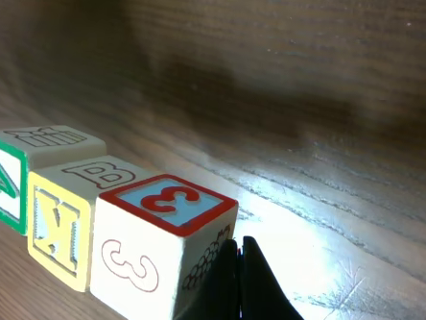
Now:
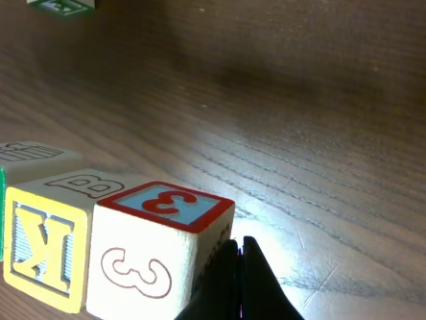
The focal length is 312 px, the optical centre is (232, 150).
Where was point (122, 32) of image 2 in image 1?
[102, 6]
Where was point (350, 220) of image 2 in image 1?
[377, 223]
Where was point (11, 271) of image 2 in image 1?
moved
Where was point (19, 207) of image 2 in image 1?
moved
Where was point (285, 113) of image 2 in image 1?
[291, 91]
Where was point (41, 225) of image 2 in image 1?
moved
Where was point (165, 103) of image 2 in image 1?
[152, 86]
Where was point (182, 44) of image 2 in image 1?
[168, 15]
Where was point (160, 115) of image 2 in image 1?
[147, 101]
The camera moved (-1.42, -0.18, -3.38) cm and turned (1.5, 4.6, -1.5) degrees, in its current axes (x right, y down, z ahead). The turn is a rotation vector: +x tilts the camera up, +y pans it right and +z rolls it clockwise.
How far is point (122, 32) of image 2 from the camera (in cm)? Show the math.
In image 1: (102, 6)
Lens distortion: small
Corrected for the turn = (102, 6) rotated by (-1.5, -4.6, 1.5) degrees = (77, 7)
Disparity in x = 77 − 122 = -45 px
Pixels from centre = 77 − 232 = -155 px
Depth = (focal length × move right − pixels from centre × move ahead) ÷ disparity = (312 × (-1.42) − (-155) × (-3.38)) ÷ (-45) = (-443.04 − 523.9) ÷ (-45) = -966.94 ÷ (-45) = 21.5 cm
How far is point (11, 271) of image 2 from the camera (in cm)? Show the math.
In image 1: it moved, so can't triangulate
Depth by eye ≈ 9.4 cm
